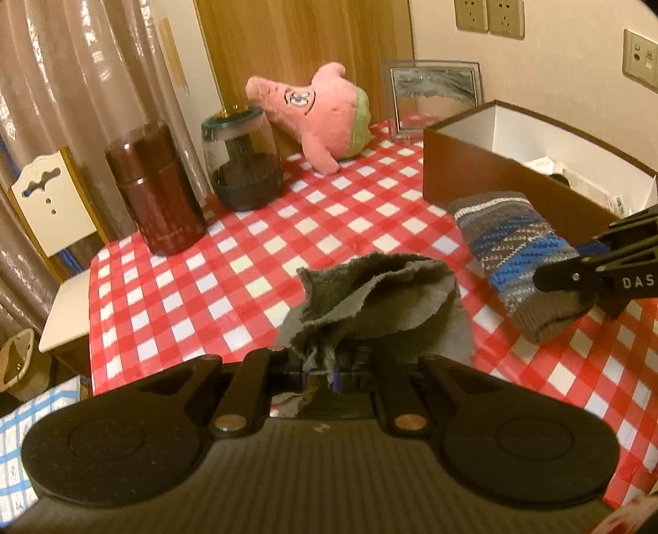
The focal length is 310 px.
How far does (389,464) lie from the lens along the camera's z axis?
0.047m

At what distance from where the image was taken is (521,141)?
451mm

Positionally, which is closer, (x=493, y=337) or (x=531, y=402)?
(x=531, y=402)

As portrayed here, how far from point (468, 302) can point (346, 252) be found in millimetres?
165

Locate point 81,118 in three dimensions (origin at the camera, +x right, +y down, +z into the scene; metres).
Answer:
(-0.976, -0.580, 0.861)

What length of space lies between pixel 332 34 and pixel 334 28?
0.051 feet

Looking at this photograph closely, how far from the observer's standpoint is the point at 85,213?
92.7cm

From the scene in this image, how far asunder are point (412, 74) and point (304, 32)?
0.230 m

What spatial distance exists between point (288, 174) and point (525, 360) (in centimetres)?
49.4

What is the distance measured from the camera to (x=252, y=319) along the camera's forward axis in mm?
339

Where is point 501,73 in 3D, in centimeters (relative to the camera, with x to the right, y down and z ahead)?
(38.0, -39.3, 47.1)

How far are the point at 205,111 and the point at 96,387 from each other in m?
0.619

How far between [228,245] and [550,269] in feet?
1.330

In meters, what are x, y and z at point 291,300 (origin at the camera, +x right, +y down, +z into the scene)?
(-0.033, 0.045, 0.351)

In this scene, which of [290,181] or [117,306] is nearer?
[117,306]

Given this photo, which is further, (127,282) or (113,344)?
(127,282)

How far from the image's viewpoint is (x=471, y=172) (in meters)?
0.340

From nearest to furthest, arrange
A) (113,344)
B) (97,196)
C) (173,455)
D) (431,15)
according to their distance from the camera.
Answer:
(173,455)
(113,344)
(431,15)
(97,196)

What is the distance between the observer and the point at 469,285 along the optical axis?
12.63 inches

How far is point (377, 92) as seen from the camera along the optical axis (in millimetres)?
646

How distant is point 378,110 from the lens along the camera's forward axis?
0.676 meters

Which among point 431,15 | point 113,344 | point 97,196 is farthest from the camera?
point 97,196

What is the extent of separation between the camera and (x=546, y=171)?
39.6cm
